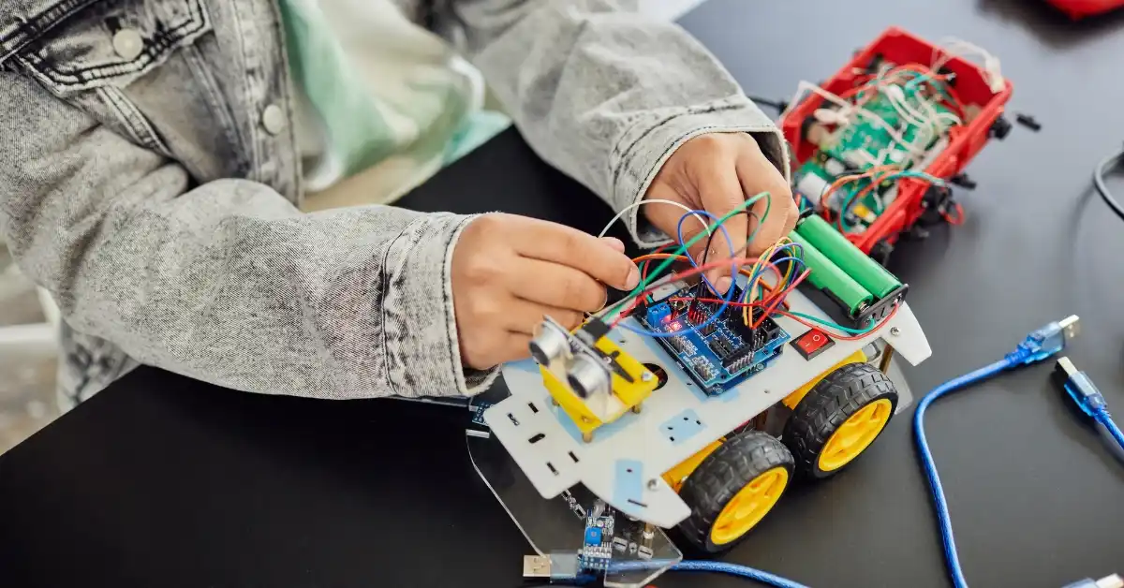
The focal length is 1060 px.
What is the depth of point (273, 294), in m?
0.561
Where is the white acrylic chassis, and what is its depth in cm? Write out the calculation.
Position in the image: (659, 418)
Endpoints: (515, 461), (923, 336)
Size in the image = √((923 − 515)² + (461 − 336)²) = 427 px
True size ≈ 21.8 cm
Distance = focal length × true size / size in the image = 1060 × 21.8 / 427 = 54.1 cm
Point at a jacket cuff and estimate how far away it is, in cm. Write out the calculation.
Position in the image: (426, 313)
Endpoints: (420, 218), (431, 393)
Size in the image = √((431 − 420)² + (393 − 218)²) = 175 px
True size ≈ 9.0 cm
Distance = focal length × true size / size in the image = 1060 × 9.0 / 175 = 54.5 cm
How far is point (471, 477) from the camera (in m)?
0.576
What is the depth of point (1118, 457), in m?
0.590
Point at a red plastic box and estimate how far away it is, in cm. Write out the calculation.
Position in the image: (940, 164)
Endpoints: (849, 236), (966, 61)
Size in the image = √((966 − 849)² + (236 − 61)²) = 211 px
True size ≈ 14.2 cm
Distance = focal length × true size / size in the image = 1060 × 14.2 / 211 = 71.3 cm
